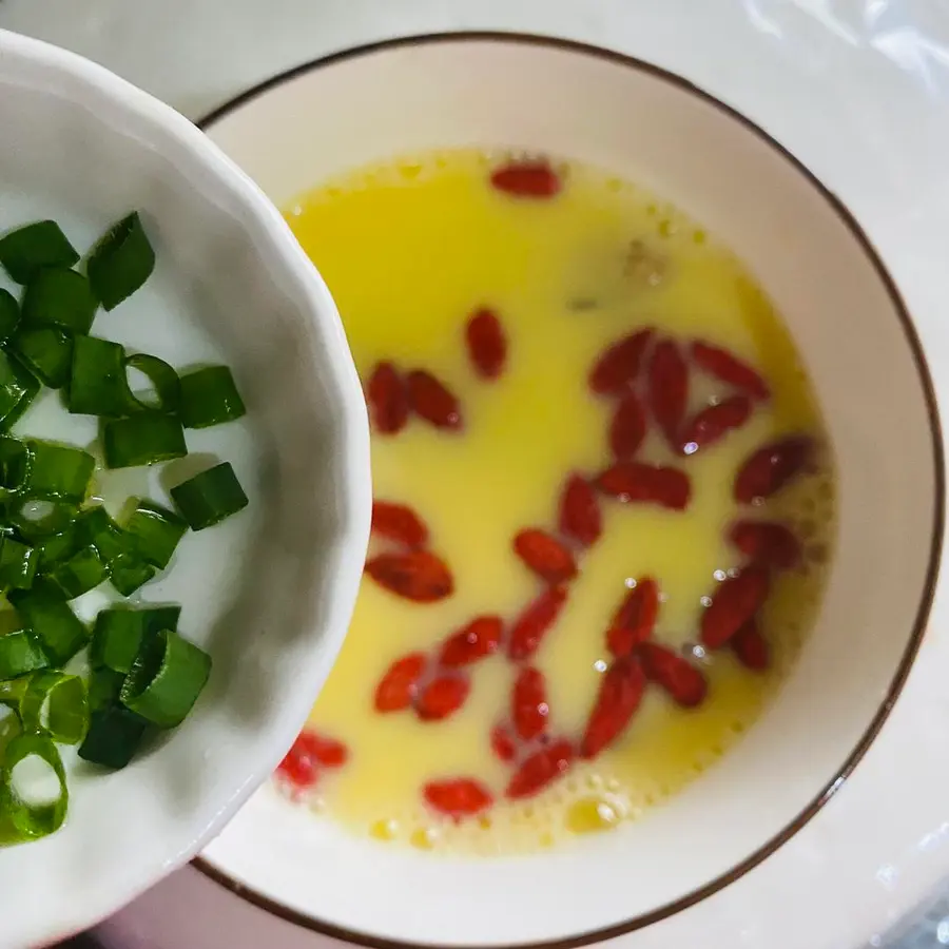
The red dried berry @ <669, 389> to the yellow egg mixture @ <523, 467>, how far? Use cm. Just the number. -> 2.5
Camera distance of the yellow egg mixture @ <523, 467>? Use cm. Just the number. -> 24.6
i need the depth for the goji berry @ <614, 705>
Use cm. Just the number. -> 24.5
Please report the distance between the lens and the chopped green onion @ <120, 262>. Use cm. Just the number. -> 19.4
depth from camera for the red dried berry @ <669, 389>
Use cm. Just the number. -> 24.6
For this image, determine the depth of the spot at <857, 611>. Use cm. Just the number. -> 23.5
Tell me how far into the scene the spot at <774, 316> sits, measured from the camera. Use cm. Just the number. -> 24.5
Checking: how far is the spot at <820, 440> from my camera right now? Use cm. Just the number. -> 24.5
